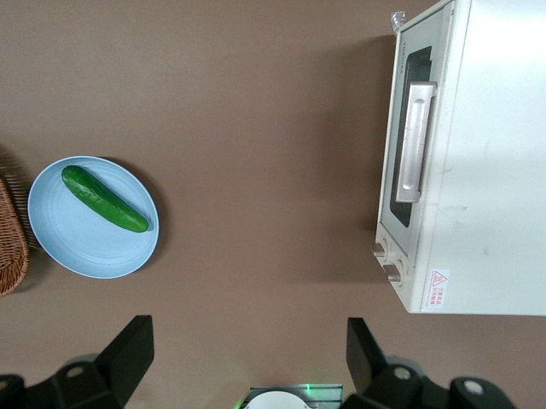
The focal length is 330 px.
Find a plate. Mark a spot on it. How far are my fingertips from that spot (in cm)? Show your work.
Where the fingertips would meet: at (256, 317), depth: about 15.5 cm
Plate: at (86, 243), depth: about 59.3 cm
Ahead = object depth - fingertip depth = 59.3 - 15.5 = 43.8 cm
Right of the fingertips: about -33.6 cm
Down from the fingertips: about 1.6 cm
Total distance = sqrt(ahead^2 + right^2 + down^2) = sqrt(43.8^2 + (-33.6)^2 + 1.6^2) = 55.2 cm
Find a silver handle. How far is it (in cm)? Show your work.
Pixel: (421, 91)
Opposite edges: (405, 202), (423, 82)
Apparent span = sqrt((423 - 405)^2 + (202 - 82)^2) = 121 px
Physical span: about 13.2 cm
Depth = focal length * physical span / apparent span = 330 * 13.2 / 121 = 36.0 cm
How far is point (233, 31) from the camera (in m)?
0.50
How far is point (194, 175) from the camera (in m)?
0.56
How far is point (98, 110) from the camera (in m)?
0.53
